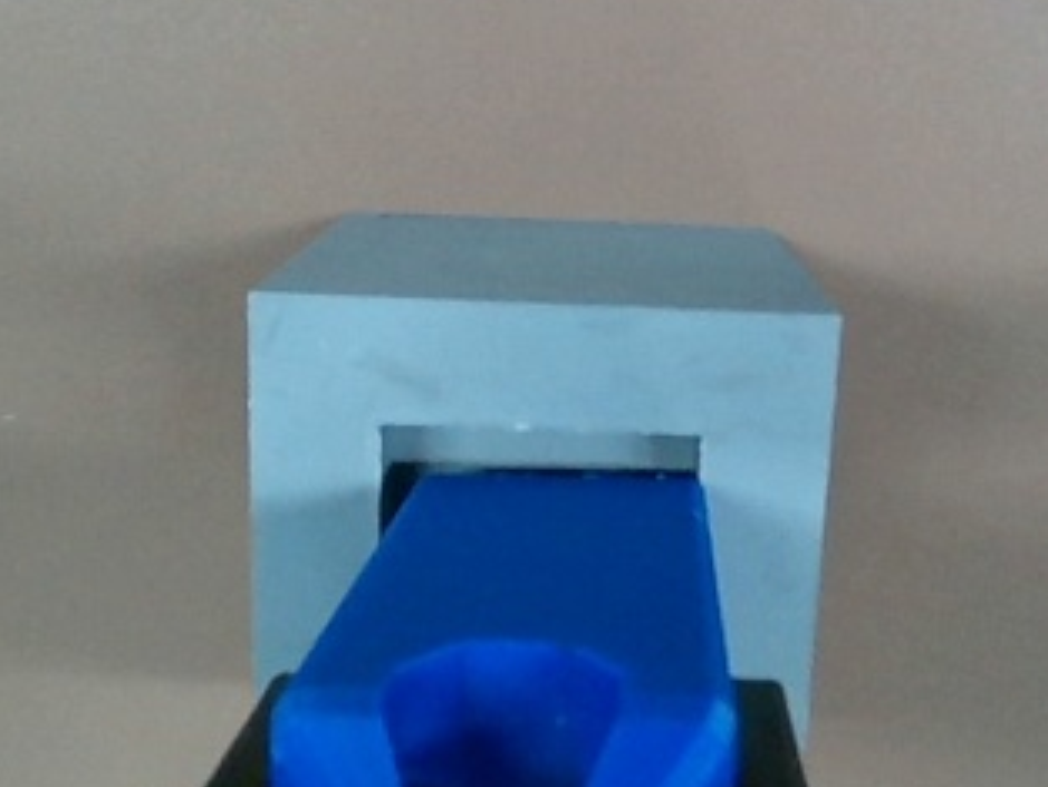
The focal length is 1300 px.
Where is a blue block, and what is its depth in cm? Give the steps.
Location: (510, 714)
Endpoints: (272, 773), (734, 773)
Span in pixels = 734 - 272 = 462 px
True span ~ 4.5 cm
Depth = focal length * true span / span in pixels = 1300 * 4.5 / 462 = 12.7 cm
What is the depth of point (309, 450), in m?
0.20
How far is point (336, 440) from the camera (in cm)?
19.8
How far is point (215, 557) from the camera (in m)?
0.28
